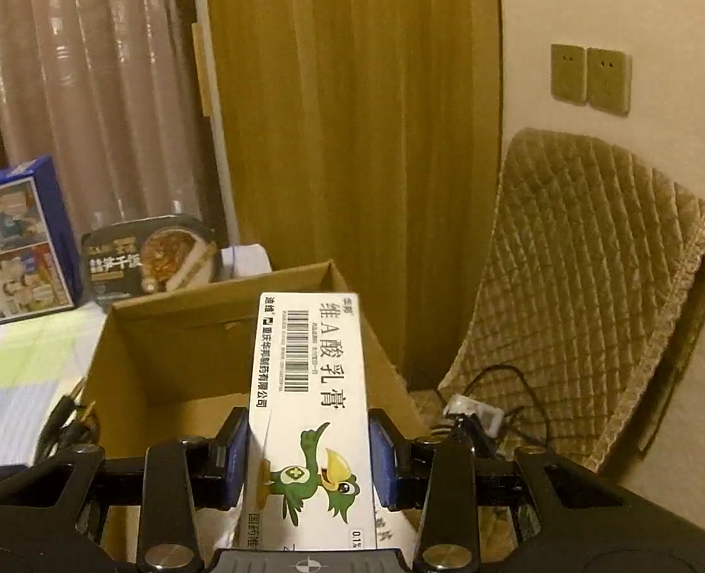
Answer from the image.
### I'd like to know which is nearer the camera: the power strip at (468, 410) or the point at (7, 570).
The point at (7, 570) is in front.

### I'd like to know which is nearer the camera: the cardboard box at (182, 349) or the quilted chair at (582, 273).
The cardboard box is in front.

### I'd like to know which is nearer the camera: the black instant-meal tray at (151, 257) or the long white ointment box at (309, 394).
The long white ointment box is in front.

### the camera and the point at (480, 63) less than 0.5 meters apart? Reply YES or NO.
NO

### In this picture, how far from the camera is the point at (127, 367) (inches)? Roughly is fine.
Estimated at 16 inches.

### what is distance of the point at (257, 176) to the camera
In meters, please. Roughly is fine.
The depth is 0.73 meters.

